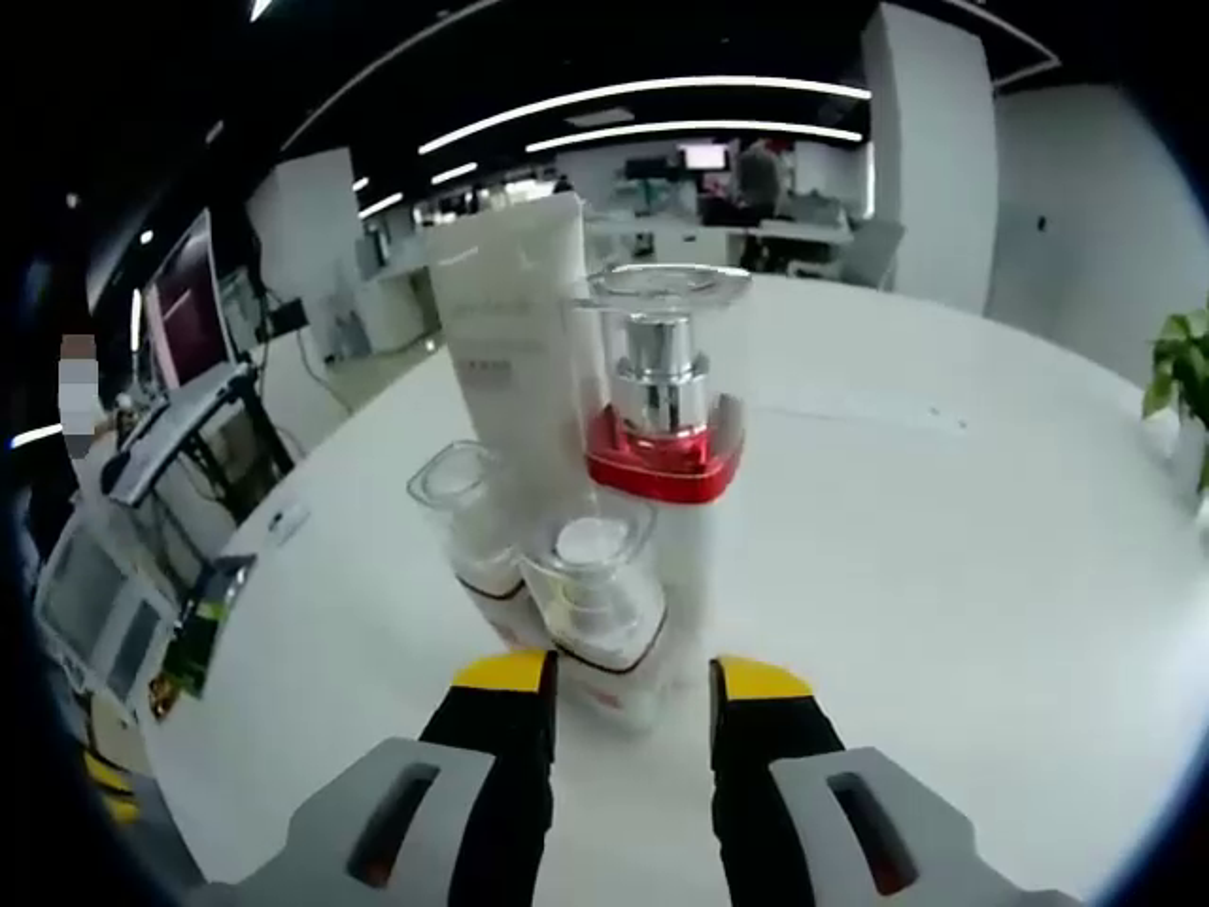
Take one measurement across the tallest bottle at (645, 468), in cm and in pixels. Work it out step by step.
Actual size ≈ 3.5 cm
Edge pixels: (588, 467), (736, 472)
Size in pixels = √((736 − 588)² + (472 − 467)²) = 148 px
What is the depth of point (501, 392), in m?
0.105
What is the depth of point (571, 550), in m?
0.090
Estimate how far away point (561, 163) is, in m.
3.732
